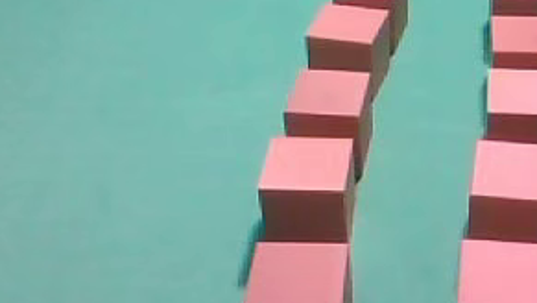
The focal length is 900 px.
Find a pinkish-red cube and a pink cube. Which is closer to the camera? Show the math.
Pinkish-red cube: pixel (329, 104), depth ≈ 34.2 cm
Pink cube: pixel (508, 298), depth ≈ 26.1 cm
Comparison: 26.1 < 34.2
Closer: pink cube
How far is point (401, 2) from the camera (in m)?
0.43
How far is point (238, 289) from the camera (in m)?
0.30
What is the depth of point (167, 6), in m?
0.46
